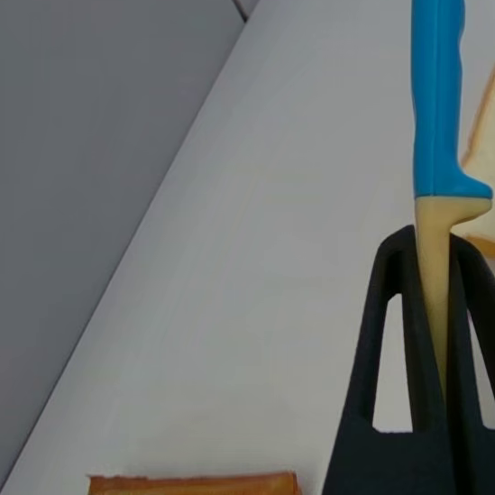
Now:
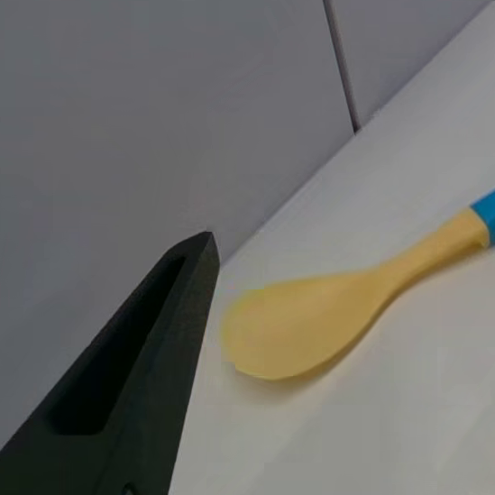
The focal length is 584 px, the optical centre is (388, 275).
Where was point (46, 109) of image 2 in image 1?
[10, 69]
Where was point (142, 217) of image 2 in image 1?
[103, 135]
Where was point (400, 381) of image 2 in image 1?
[331, 207]
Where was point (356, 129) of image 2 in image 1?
[245, 19]
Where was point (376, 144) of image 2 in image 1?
[265, 27]
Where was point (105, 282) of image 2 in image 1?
[92, 192]
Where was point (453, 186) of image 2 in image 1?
[336, 49]
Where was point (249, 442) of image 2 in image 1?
[237, 276]
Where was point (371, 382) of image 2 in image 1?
[311, 213]
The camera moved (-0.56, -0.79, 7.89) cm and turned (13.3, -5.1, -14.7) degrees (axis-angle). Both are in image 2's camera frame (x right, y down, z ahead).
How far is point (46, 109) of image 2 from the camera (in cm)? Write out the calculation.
Same point in image 1: (10, 69)
Lens distortion: too large to triangulate
Depth ≈ 17.0 cm
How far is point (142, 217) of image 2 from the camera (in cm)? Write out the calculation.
Same point in image 1: (103, 135)
Lens distortion: small
Without the rotation = (103, 135) rotated by (-13.3, 5.1, 14.7) degrees = (198, 218)
Parallax in x = 198 − 142 = 56 px
Pixels from centre = 198 − 388 = -190 px
Depth = (focal length × move right − pixels from centre × move ahead) / parallax = (584 × (-0.56) − (-190) × 7.89) / 56 = (-327.04 − (-1499.1)) / 56 = 1172.06 / 56 = 20.9 cm
